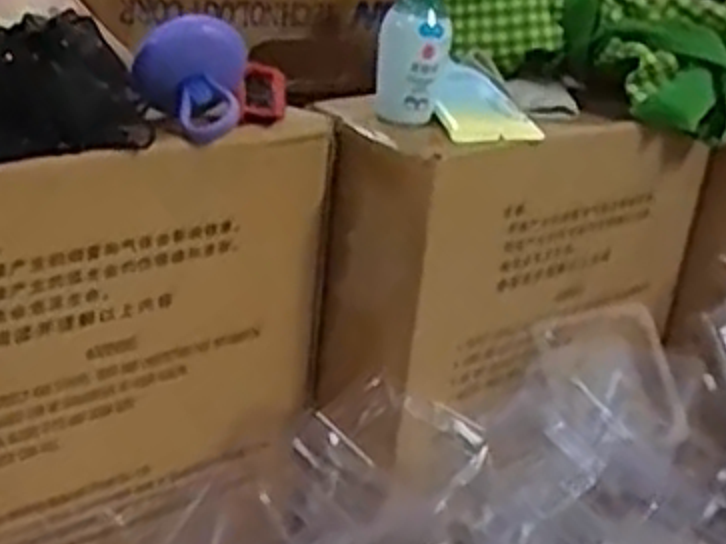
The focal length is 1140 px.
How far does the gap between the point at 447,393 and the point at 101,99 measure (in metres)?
0.27

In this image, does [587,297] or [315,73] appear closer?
[587,297]

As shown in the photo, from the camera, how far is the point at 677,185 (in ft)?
2.58

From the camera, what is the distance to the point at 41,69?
1.789 feet

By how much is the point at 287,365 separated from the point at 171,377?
0.08m

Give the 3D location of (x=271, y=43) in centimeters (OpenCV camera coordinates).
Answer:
(-6.9, -17.2, 84.9)

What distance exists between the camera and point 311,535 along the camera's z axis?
0.62 m

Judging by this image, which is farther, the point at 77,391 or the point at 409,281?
the point at 409,281

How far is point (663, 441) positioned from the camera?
2.290 ft

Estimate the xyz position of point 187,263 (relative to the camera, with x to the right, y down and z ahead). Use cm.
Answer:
(-9.3, -0.5, 59.8)

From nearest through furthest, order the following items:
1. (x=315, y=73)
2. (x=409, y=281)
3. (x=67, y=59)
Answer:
(x=67, y=59)
(x=409, y=281)
(x=315, y=73)

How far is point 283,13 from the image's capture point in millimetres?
836

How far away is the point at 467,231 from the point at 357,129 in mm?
85

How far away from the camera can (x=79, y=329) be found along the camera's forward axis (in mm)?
563

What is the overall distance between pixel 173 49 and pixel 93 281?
0.13 meters

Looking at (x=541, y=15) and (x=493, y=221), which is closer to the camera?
(x=493, y=221)

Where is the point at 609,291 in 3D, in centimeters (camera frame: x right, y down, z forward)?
(16.5, 1.3, 77.6)

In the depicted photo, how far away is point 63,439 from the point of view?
58.2 cm

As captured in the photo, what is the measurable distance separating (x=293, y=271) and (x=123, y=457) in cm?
14.1

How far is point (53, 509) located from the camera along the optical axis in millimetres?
595

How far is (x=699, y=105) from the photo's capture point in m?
0.72

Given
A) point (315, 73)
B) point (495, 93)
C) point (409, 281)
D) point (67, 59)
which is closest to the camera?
point (67, 59)

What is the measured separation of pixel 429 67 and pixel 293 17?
0.746ft
